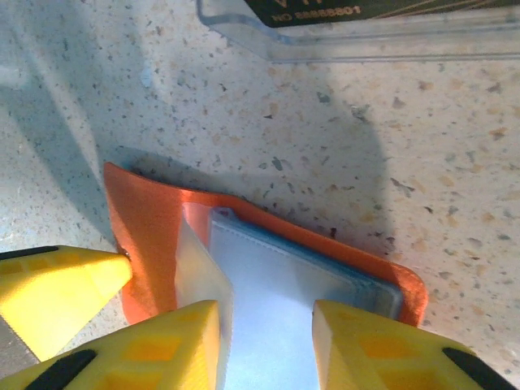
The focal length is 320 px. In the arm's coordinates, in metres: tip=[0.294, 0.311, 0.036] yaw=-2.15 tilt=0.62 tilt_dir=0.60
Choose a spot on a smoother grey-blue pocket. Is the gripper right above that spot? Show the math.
Smoother grey-blue pocket: pixel (276, 301)
Spot straight below the gripper: (289, 295)
Offset right in the image ≈ -0.005 m
Offset up in the image ≈ -0.003 m
Image right, in the arm's axes = (cos(yaw), sin(yaw)) = (cos(-2.15), sin(-2.15)) = (-0.547, -0.837)
Image up, in the arm's axes = (-sin(yaw), cos(yaw)) = (0.837, -0.547)
Move = offset right * image right + offset up * image up = -0.005 * (-0.547, -0.837) + (-0.003) * (0.837, -0.547) = (0.000, 0.006) m
New position = tip + move = (0.294, 0.311) + (0.000, 0.006) = (0.294, 0.317) m
Distance to move = sqrt(0.000^2 + 0.006^2) = 0.006 m
Lined up (within 0.02 m)? 0.006 < 0.02, so yes
